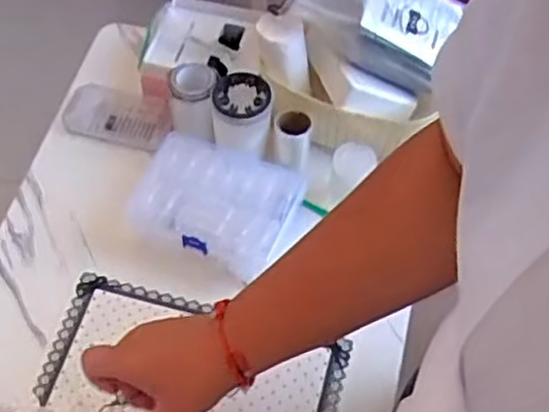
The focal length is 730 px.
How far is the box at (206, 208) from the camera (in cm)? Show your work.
Edges: (147, 166), (286, 235)
Physical size ≈ 16.3 cm
Size in the image = √((286 - 147)² + (235 - 166)²) = 155 px
Depth = focal length × physical size / size in the image = 730 × 16.3 / 155 = 76.8 cm
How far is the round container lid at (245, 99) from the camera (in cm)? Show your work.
Edges: (212, 96), (271, 96)
Physical size ≈ 6.1 cm
Size in the image = 271 - 212 = 59 px
Depth = focal length × physical size / size in the image = 730 × 6.1 / 59 = 75.5 cm
